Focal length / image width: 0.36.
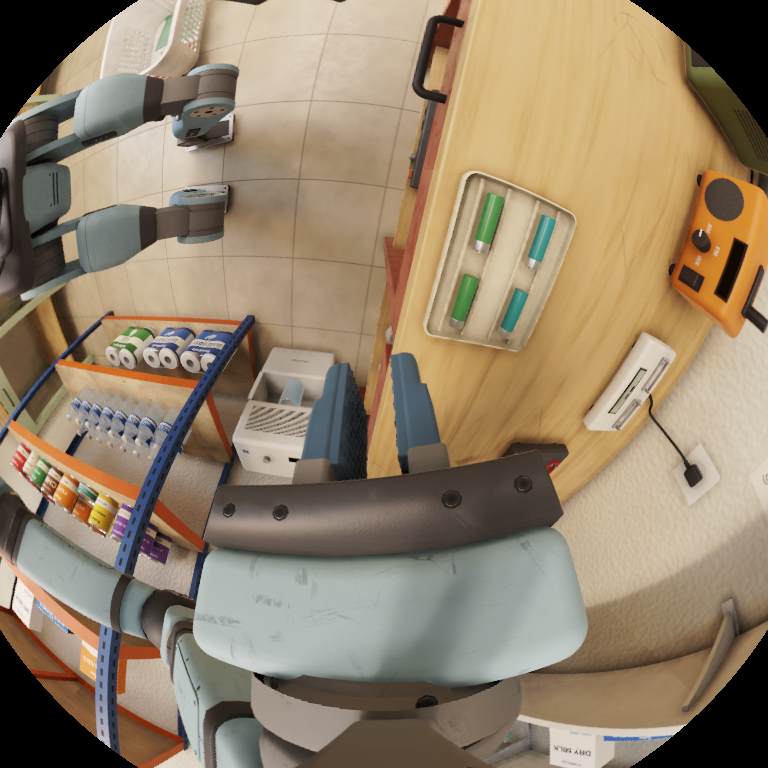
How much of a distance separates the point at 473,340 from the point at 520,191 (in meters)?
0.146

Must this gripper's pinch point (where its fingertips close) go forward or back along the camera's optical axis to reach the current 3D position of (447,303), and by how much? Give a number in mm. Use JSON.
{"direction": "forward", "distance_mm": 99}

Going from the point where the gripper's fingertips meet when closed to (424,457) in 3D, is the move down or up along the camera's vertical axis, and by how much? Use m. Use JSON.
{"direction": "down", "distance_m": 0.018}

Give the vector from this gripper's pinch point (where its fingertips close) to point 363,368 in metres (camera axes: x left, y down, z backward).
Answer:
(0.101, -0.081, -1.257)

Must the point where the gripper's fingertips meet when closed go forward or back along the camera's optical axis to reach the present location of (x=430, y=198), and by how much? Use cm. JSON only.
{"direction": "forward", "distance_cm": 5.2}

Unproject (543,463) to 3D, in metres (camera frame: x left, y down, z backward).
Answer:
(-0.040, 0.020, -0.059)

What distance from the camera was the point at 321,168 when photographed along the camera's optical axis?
77.1cm

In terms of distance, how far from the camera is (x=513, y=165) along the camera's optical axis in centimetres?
15.2

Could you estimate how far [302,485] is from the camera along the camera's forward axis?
0.068m

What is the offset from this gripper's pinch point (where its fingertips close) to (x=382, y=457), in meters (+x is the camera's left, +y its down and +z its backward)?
(-0.001, 0.104, -0.258)

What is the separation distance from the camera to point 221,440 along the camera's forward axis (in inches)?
37.10

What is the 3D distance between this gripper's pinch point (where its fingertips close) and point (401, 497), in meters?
0.075

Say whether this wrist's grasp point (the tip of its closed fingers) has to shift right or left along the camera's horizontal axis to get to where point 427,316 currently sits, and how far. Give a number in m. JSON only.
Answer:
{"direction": "right", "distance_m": 0.041}

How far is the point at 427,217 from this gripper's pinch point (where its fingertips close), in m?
0.152

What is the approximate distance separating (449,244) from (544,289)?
0.107 m

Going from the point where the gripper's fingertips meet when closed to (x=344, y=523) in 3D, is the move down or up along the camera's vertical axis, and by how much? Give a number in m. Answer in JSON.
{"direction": "down", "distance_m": 0.030}

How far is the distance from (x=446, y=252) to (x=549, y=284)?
0.107m

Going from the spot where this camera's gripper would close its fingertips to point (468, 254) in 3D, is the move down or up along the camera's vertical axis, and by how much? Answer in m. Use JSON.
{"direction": "up", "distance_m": 0.110}

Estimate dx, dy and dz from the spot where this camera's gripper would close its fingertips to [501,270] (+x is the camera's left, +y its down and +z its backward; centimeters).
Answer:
(-10.6, -10.2, -8.1)

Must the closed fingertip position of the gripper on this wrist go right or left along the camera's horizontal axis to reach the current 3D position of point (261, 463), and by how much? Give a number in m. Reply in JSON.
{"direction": "left", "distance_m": 0.456}
